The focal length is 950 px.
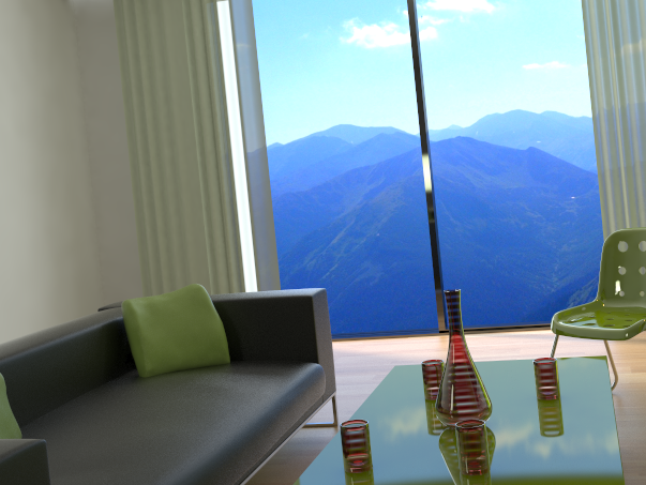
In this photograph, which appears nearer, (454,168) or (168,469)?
(168,469)

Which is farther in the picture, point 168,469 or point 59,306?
point 59,306

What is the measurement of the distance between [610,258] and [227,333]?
1711 millimetres

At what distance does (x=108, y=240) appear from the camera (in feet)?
22.5

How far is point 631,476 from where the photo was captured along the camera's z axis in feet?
10.6

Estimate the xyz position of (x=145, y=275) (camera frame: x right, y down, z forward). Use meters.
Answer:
(-1.24, 0.23, 6.69)

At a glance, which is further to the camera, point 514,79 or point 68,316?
point 514,79

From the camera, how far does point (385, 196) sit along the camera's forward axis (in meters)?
12.4

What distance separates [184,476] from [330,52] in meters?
10.2

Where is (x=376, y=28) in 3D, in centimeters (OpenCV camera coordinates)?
(70, -280, 1227)

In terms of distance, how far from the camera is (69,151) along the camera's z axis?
6585 mm

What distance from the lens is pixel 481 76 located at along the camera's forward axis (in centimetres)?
1213

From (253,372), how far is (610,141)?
303 cm

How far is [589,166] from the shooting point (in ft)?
38.9

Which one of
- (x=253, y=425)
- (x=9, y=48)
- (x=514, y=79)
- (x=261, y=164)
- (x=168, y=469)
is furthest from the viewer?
(x=514, y=79)

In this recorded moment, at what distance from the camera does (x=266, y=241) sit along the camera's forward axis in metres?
6.41

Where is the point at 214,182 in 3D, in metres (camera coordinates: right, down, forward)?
(-0.74, -0.41, 6.48)

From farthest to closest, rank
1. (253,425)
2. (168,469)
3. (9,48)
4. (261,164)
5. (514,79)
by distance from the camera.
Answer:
(514,79) → (261,164) → (9,48) → (253,425) → (168,469)

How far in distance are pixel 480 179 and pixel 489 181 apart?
0.37 ft

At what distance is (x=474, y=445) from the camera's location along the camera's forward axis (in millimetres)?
2352

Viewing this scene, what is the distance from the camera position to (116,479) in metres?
2.60

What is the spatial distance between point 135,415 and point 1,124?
10.5 feet

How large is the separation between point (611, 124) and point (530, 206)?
6434 millimetres
